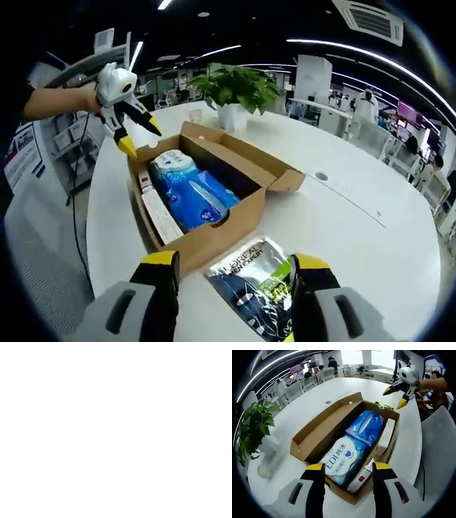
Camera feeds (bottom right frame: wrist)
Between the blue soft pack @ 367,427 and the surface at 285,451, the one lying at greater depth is the surface at 285,451.
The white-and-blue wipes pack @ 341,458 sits 6.8 inches from the camera.
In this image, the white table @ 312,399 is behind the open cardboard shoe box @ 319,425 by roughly 9.0 inches.
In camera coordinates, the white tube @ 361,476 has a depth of 6.6 inches.
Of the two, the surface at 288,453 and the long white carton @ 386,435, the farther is the surface at 288,453.
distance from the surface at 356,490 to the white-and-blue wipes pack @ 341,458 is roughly 3.8 inches
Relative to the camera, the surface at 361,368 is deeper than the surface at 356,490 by 117.1 inches.
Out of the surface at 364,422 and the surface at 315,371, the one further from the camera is the surface at 315,371.
